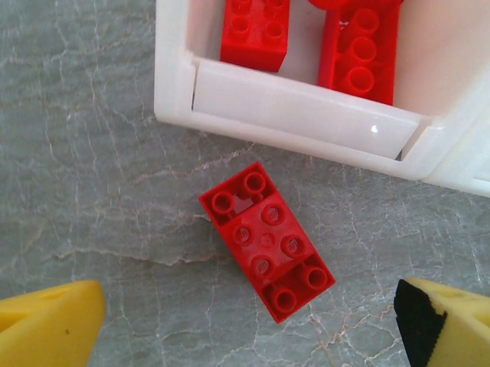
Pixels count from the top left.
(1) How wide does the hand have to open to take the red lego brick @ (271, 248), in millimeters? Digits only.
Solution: 30
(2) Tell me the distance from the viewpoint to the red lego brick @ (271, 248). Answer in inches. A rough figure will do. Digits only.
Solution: 5
